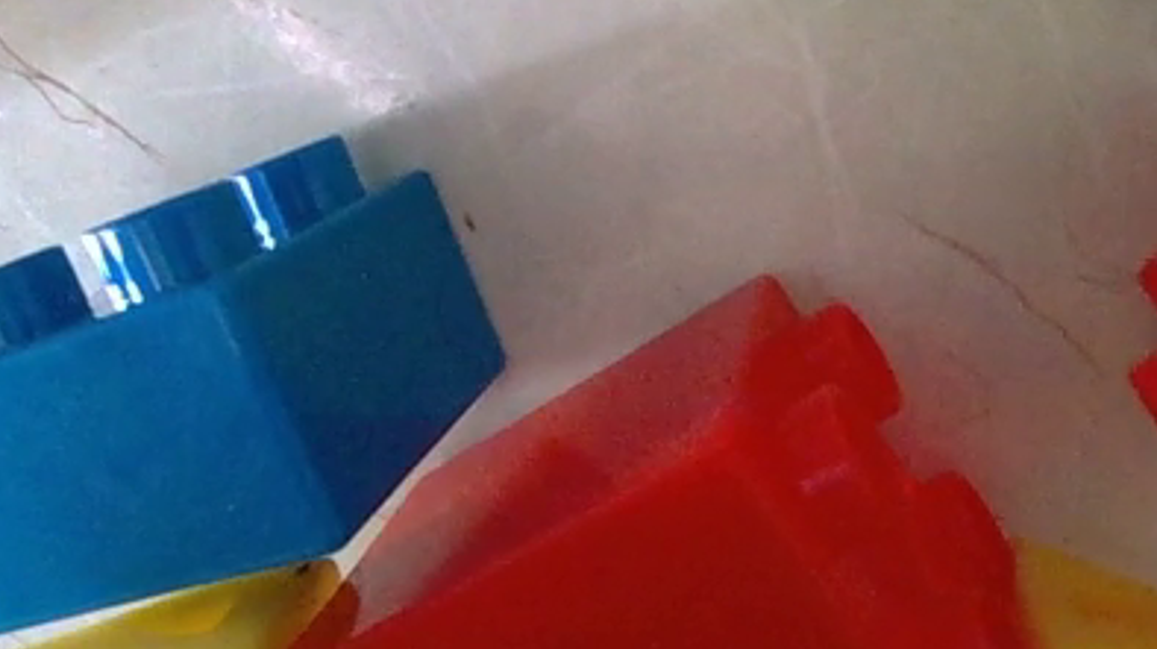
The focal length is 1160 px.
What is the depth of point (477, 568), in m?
0.07
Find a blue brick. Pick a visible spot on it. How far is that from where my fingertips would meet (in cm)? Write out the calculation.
Where the fingertips would meet: at (644, 624), depth ≈ 9.3 cm
Blue brick: at (212, 433), depth ≈ 7.3 cm
Ahead = object depth − fingertip depth = 7.3 − 9.3 = -2.0 cm
Right of the fingertips ≈ -2.8 cm
Down from the fingertips ≈ -2.0 cm
Straight-line distance = √(ahead² + right² + down²) = √((-2.0)² + (-2.8)² + (-2.0)²) = 4.0 cm
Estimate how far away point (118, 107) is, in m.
0.10
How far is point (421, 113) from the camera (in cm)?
9.8
